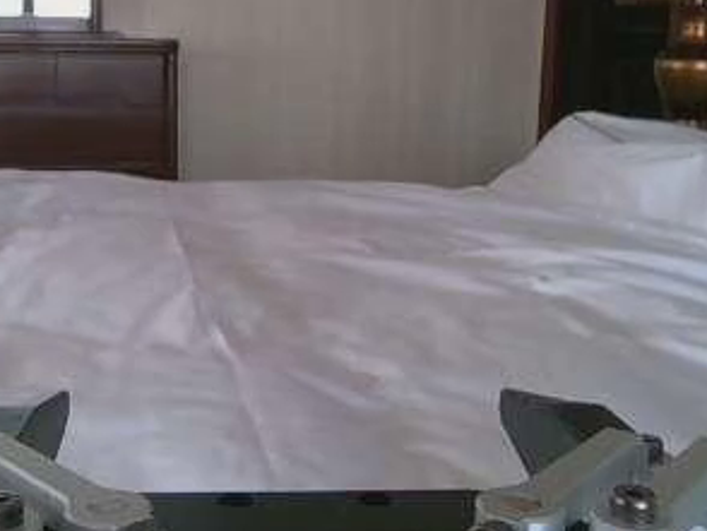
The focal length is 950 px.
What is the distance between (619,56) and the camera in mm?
3855

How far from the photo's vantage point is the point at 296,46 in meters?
3.65

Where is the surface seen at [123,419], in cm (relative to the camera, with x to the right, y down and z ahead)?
(-14.8, 9.9, 60.7)

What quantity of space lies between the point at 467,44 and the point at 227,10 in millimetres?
993

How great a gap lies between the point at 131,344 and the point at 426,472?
0.963ft

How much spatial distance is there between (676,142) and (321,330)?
903mm

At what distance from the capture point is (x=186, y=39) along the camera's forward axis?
3.51 meters

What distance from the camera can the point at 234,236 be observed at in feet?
3.92

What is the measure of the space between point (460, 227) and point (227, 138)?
2462 mm

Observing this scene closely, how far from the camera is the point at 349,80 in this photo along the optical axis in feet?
12.27

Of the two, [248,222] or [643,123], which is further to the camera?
[643,123]

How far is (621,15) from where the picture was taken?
381.5 cm

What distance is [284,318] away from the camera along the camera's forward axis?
0.86 meters

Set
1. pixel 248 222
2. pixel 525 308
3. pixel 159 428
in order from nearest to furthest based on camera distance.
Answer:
pixel 159 428 < pixel 525 308 < pixel 248 222

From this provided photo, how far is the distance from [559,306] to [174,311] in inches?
14.44

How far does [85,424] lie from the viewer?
60.3 centimetres

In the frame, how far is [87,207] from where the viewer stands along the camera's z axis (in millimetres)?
1339

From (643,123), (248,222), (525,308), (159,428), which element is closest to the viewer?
(159,428)

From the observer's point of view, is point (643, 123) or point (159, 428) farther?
point (643, 123)

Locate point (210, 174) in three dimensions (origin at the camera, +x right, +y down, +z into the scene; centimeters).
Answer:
(-56.1, -35.8, 366.5)

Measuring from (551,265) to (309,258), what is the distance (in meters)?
0.27

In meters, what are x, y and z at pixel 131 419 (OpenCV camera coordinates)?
(-0.144, 0.099, 0.607)
